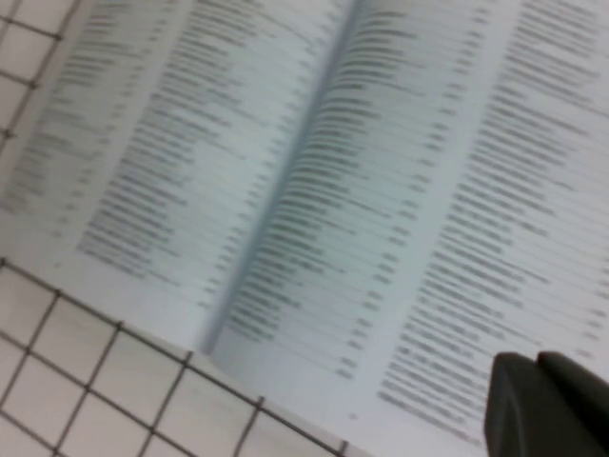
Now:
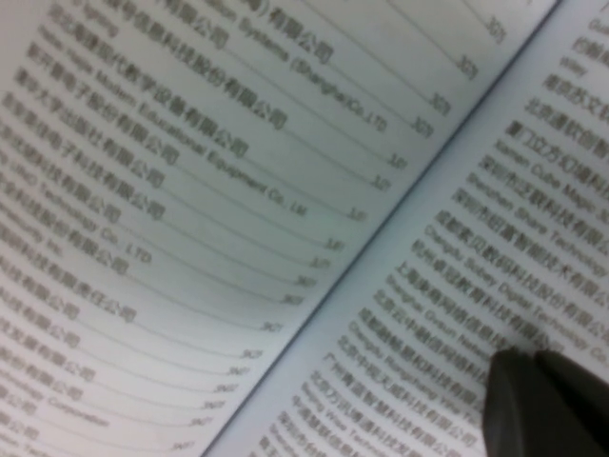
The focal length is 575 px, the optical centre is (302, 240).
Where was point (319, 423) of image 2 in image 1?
[280, 265]
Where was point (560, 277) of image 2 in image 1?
[359, 179]
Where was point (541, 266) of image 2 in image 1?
[351, 177]
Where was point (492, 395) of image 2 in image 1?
on the gripper
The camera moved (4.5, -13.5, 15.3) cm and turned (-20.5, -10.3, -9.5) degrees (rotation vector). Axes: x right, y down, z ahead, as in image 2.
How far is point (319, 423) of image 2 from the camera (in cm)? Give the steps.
Match in image 1: (280, 265)
Lens distortion: small
Corrected for the turn = (280, 265) rotated by (20.5, 10.3, 9.5) degrees = (400, 57)
Shift in y = 57 - 423 = -366 px
Pixels from centre = 57 - 240 = -183 px
Depth = (focal length * move down - pixels from centre * move ahead) / shift = (575 * (-13.5) - (-183) * 15.3) / (-366) = (-7762.5 - (-2799.9)) / (-366) = -4962.6 / (-366) = 13.6 cm
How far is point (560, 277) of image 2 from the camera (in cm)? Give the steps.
Match in image 1: (359, 179)
Lens distortion: small
Corrected for the turn = (359, 179) rotated by (20.5, 10.3, 9.5) degrees = (509, -32)
Shift in y = -32 - 277 = -309 px
Pixels from centre = -32 - 240 = -272 px
Depth = (focal length * move down - pixels from centre * move ahead) / shift = (575 * (-13.5) - (-272) * 15.3) / (-309) = (-7762.5 - (-4161.6)) / (-309) = -3600.9 / (-309) = 11.7 cm
